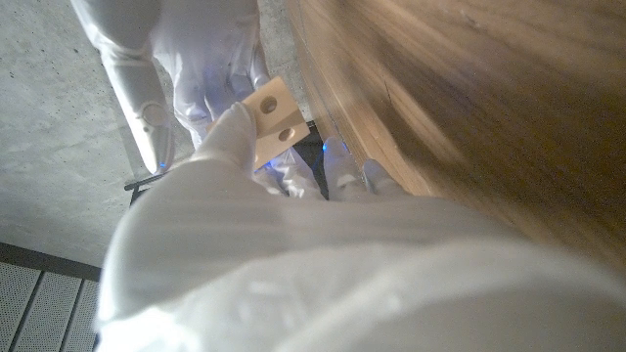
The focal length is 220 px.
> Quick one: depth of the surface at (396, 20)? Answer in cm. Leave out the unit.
15.1
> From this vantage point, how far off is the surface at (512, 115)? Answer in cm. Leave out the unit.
9.4
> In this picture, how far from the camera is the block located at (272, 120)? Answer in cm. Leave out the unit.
12.8
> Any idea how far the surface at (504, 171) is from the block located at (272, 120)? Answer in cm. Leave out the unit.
12.2
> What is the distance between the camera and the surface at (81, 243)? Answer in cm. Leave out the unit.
117.4
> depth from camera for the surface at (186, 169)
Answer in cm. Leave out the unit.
6.9
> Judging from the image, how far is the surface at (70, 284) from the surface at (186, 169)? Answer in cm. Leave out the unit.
180.4
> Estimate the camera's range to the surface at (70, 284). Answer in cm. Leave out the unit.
121.7
